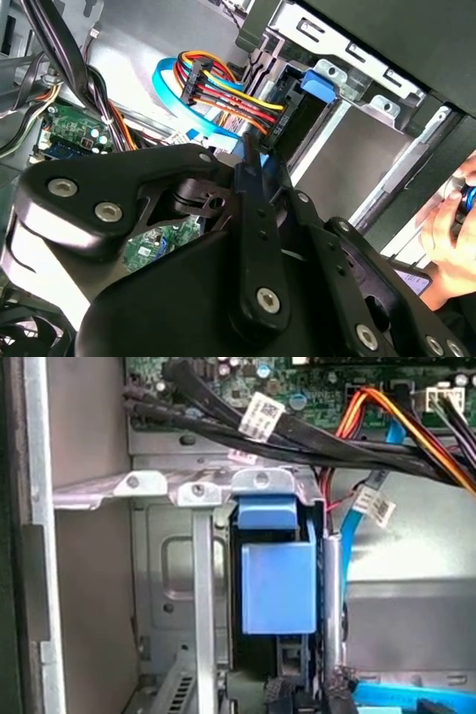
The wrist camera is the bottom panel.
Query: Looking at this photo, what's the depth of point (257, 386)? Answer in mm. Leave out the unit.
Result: 284
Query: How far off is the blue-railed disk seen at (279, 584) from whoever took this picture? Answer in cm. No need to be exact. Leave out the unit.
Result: 16
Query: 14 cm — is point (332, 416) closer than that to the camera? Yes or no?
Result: No
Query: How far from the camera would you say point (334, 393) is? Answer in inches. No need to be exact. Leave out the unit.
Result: 11
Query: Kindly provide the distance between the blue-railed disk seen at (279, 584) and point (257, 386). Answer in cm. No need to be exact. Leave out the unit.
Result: 15
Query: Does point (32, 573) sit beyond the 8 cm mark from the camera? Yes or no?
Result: Yes
